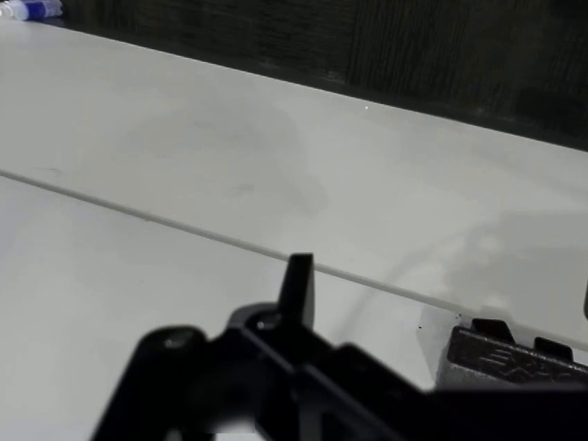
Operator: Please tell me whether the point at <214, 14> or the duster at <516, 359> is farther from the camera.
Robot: the point at <214, 14>
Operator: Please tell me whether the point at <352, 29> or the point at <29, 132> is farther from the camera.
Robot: the point at <352, 29>
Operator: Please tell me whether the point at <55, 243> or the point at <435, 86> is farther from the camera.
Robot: the point at <435, 86>
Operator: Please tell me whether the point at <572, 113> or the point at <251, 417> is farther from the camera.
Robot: the point at <572, 113>
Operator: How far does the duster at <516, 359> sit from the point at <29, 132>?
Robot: 690 mm
